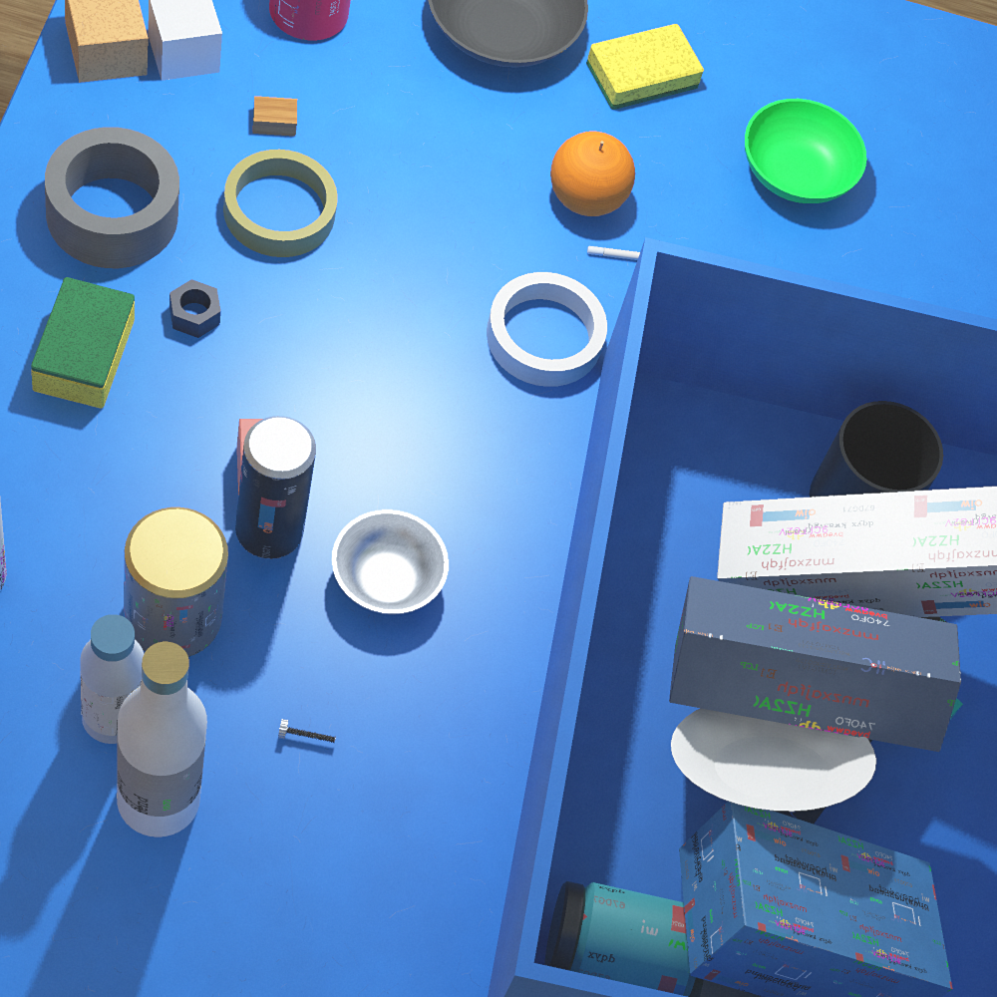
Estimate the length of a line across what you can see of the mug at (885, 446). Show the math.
Actual size ≈ 9.1 cm
Endpoints: (829, 450), (940, 443)
Size in the image = sqrt((940 - 829)^2 + (450 - 443)^2) = 111 px
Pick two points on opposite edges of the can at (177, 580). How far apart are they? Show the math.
Actual size ≈ 7.2 cm
Endpoints: (124, 576), (224, 585)
Size in the image = sqrt((224 - 124)^2 + (585 - 576)^2) = 100 px
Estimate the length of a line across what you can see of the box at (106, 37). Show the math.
Actual size ≈ 6.4 cm
Endpoints: (70, 41), (145, 33)
Size in the image = sqrt((145 - 70)^2 + (41 - 33)^2) = 75 px
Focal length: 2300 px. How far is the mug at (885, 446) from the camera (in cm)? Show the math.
Depth = focal length * actual size / size in the image = 2300 * 9.1 / 111 = 188.6 cm
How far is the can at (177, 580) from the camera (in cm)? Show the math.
Depth = focal length * actual size / size in the image = 2300 * 7.2 / 100 = 165.6 cm
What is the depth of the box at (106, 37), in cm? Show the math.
Depth = focal length * actual size / size in the image = 2300 * 6.4 / 75 = 196.3 cm
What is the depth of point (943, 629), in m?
1.657
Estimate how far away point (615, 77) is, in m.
2.034
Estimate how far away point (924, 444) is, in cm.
183.4
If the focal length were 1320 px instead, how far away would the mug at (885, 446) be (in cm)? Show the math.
Depth = focal length * actual size / size in the image = 1320 * 9.1 / 111 = 108.2 cm
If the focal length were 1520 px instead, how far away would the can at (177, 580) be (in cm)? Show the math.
Depth = focal length * actual size / size in the image = 1520 * 7.2 / 100 = 109.4 cm
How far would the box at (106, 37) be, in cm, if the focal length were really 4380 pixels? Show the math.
Depth = focal length * actual size / size in the image = 4380 * 6.4 / 75 = 373.8 cm
